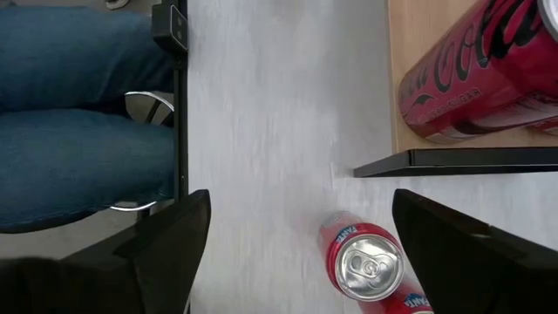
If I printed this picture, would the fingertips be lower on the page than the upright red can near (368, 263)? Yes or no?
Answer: No.
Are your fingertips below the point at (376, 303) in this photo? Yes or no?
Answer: No.
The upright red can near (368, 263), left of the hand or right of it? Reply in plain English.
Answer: The upright red can near (368, 263) lies to the gripper's right.
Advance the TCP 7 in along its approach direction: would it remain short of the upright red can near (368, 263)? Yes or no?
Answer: No.
